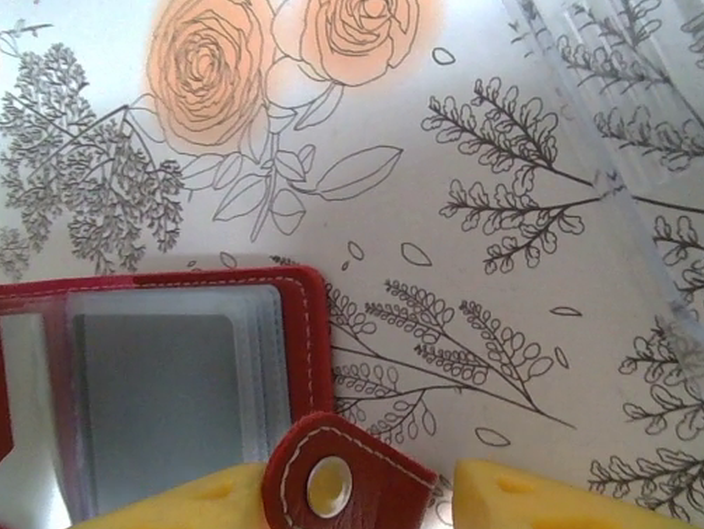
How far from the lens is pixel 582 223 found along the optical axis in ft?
0.297

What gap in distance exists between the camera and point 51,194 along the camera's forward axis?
0.536 ft

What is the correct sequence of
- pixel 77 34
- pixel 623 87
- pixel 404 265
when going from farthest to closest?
pixel 77 34 > pixel 404 265 > pixel 623 87

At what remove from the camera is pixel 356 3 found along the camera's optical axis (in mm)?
109

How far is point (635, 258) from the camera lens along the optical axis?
0.285 ft

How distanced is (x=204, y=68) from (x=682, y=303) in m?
0.111

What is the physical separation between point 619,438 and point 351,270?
5.8cm

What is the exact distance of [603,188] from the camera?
0.291 feet

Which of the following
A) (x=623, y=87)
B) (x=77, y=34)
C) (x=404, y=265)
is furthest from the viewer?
(x=77, y=34)

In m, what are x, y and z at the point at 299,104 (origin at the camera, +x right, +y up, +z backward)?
(-0.011, 0.034, -0.117)

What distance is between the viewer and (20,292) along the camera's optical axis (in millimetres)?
137

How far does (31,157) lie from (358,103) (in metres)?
0.114

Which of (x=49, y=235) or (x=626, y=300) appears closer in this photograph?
(x=626, y=300)

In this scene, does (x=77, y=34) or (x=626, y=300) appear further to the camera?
(x=77, y=34)

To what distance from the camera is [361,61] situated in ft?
0.358

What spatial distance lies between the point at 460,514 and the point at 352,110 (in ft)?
0.254

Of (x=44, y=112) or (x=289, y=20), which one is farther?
(x=44, y=112)

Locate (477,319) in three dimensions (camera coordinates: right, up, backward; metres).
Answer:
(0.023, -0.010, -0.100)

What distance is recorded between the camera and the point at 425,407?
4.21 inches

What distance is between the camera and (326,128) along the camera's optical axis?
0.114 metres

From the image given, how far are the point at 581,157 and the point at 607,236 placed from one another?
0.54 inches

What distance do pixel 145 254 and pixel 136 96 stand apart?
4.1 centimetres

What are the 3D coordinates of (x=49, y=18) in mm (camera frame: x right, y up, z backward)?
(-87, 71, -158)
